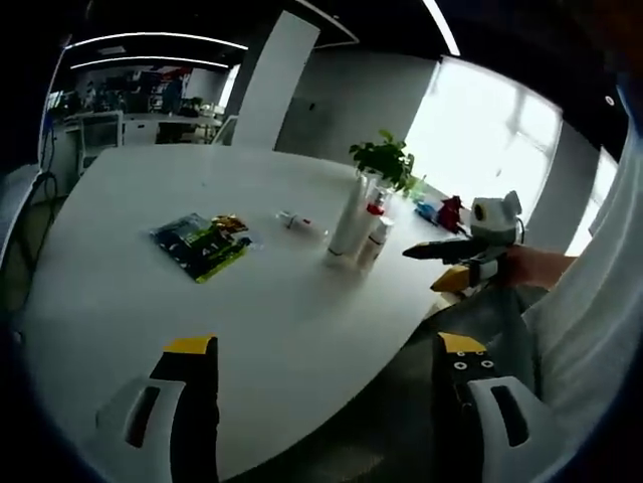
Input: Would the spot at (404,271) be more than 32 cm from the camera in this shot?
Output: yes
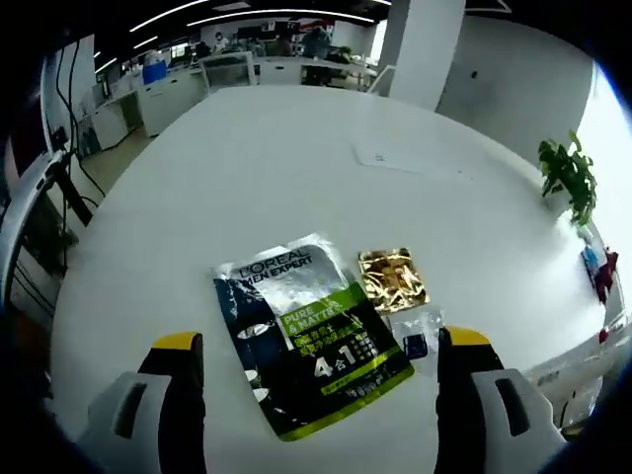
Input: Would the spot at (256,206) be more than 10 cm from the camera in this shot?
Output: yes
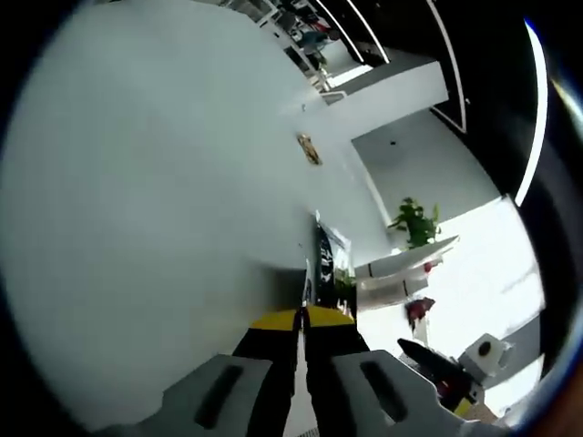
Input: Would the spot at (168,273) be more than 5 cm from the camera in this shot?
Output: yes
